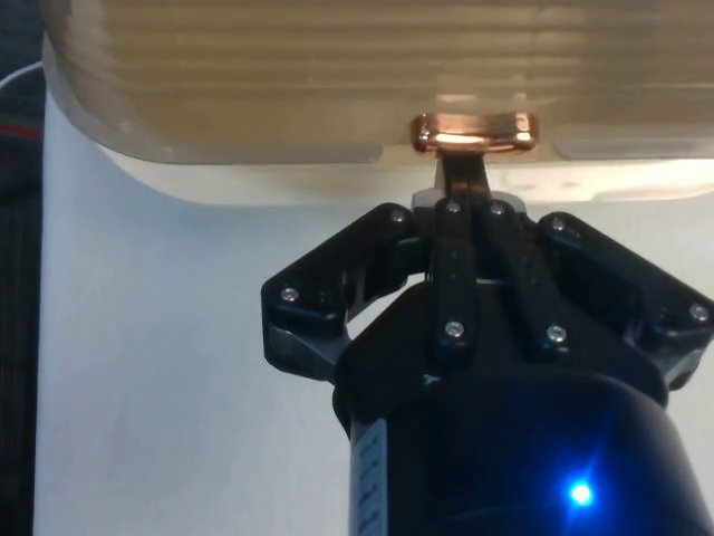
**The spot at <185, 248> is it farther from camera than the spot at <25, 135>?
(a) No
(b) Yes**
(a)

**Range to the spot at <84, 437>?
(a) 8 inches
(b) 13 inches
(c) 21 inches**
(c)

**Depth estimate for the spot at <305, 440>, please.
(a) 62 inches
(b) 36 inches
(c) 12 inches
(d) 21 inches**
(d)

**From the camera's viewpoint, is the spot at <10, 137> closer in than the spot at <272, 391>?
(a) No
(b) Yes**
(a)

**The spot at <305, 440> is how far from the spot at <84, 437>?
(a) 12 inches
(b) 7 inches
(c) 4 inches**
(b)

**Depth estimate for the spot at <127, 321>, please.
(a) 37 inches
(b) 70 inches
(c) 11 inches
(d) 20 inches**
(d)

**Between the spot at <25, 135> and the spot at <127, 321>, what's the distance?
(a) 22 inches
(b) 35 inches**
(b)

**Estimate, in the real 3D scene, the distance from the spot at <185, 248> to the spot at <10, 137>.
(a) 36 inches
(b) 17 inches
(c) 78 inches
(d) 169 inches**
(a)

